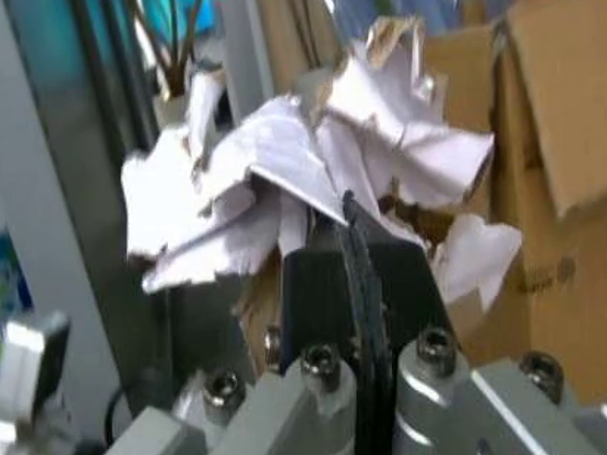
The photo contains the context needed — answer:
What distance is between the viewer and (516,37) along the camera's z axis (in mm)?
496

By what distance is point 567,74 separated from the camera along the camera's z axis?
49.9cm

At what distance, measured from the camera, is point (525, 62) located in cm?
49.5

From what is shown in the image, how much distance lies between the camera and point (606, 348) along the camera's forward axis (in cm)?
61.1

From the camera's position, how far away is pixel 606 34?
1.672 ft

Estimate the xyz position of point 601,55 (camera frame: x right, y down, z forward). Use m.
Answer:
(0.313, -0.136, 0.506)

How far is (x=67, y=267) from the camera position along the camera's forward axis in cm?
48.4

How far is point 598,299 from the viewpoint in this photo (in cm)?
59.5

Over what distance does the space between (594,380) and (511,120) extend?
0.946 ft

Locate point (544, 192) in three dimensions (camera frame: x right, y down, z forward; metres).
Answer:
(0.274, -0.030, 0.550)

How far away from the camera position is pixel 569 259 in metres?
0.577

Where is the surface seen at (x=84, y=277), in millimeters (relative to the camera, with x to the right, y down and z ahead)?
(-227, 39, 490)

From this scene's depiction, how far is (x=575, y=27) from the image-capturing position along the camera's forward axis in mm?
506
